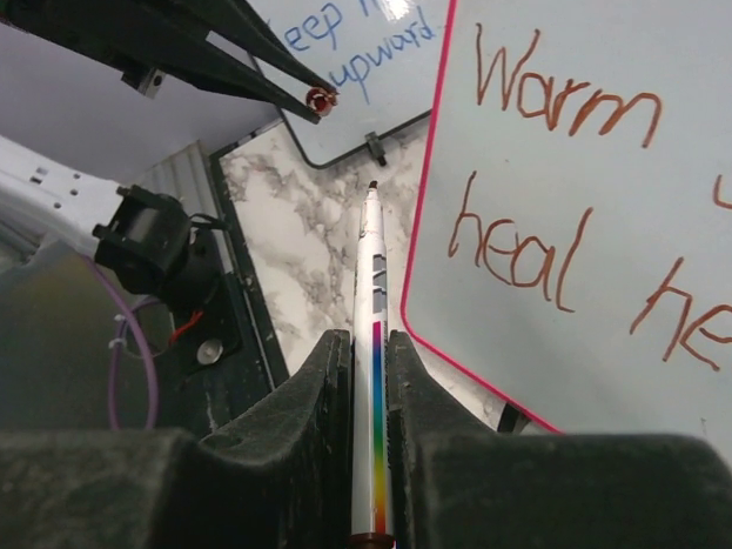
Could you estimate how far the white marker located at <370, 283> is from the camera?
16 cm
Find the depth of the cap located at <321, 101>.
25 cm
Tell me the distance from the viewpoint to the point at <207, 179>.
72 cm
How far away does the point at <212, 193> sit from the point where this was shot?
70 cm
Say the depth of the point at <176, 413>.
52 cm
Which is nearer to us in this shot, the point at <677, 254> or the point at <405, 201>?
the point at <677, 254>
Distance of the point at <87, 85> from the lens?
68 cm
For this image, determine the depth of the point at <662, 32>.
24 cm
